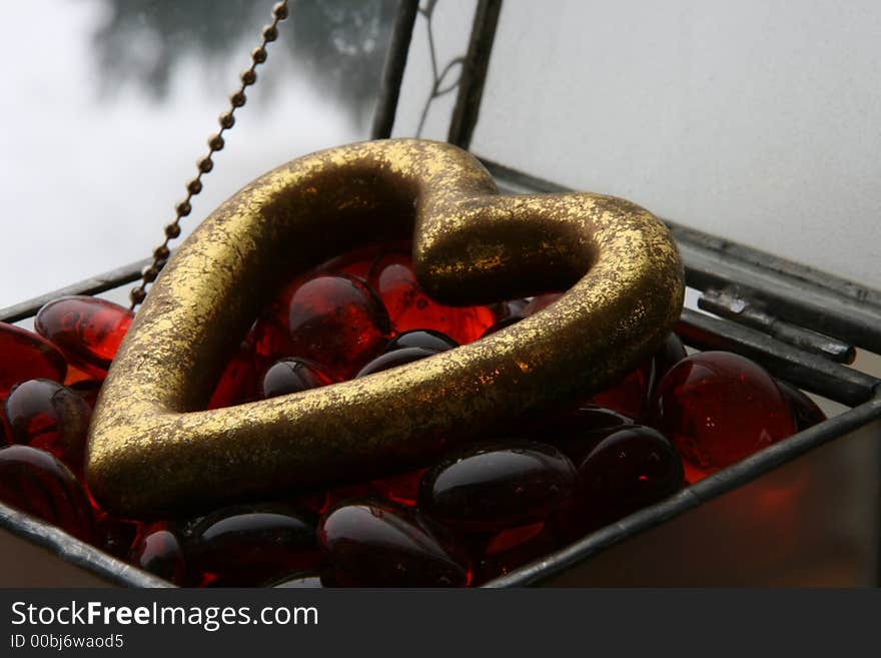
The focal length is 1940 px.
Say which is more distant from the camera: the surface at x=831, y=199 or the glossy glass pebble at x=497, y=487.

The surface at x=831, y=199.

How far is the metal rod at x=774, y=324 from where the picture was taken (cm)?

~27.2 centimeters.

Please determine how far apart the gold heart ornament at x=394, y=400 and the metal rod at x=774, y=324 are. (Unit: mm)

~79 millimeters.

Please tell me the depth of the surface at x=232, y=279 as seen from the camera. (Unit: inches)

~9.7 inches.

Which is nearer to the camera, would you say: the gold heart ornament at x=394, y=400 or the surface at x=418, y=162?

The gold heart ornament at x=394, y=400.

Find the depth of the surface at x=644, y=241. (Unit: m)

~0.228 meters.

